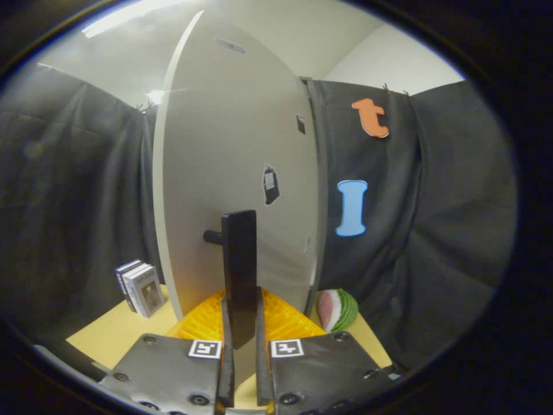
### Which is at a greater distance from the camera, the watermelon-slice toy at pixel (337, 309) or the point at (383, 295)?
Probably the point at (383, 295).

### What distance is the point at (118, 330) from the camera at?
Somewhere near 15 inches.

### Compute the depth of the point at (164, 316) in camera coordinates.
Around 23 inches.

